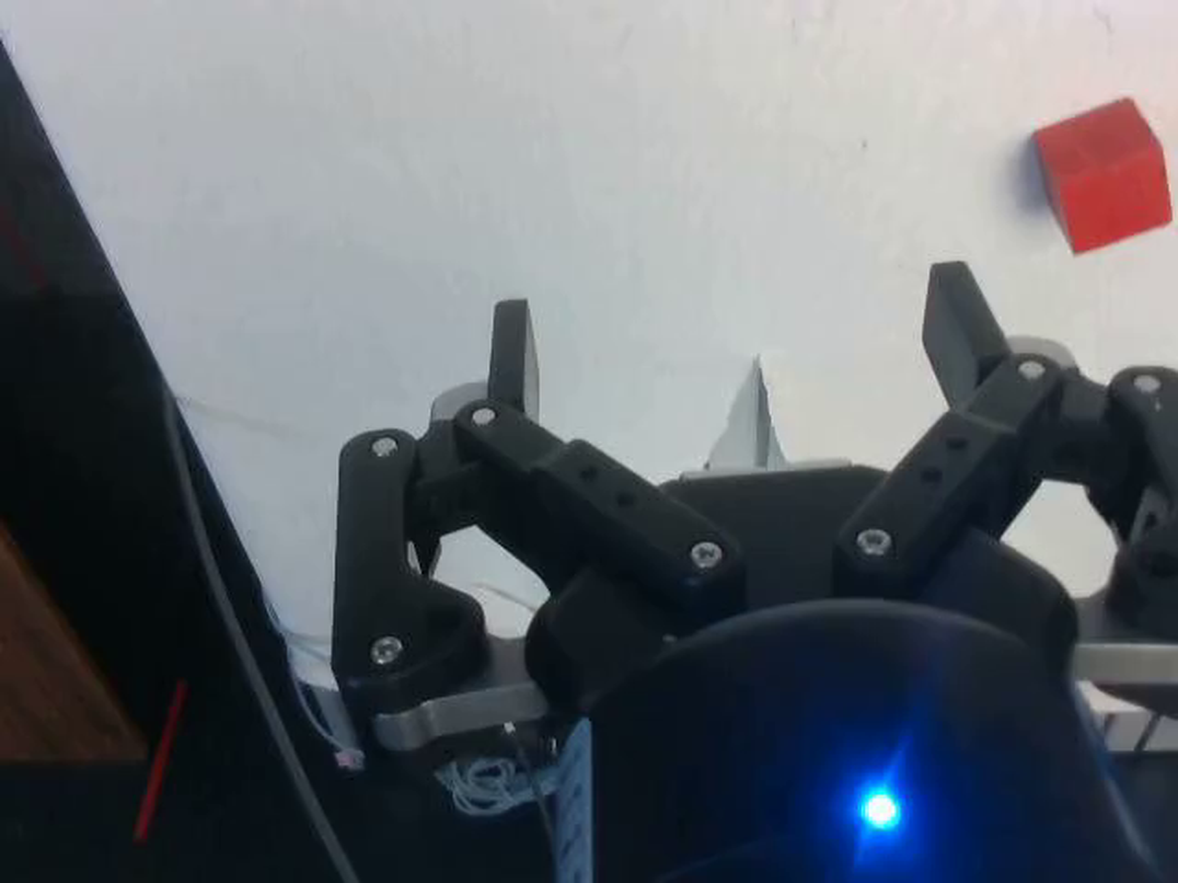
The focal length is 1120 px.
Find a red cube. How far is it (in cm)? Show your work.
Position in the image: (1101, 160)
Endpoints: (1085, 113), (1126, 235)
Size in pixels = √((1126 - 1085)² + (235 - 113)²) = 129 px
Real size ≈ 6.4 cm
Depth = focal length · real size / size in pixels = 1120 · 6.4 / 129 = 55.6 cm
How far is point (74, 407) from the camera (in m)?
1.349
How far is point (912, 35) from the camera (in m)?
0.543
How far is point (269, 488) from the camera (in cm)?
78.6
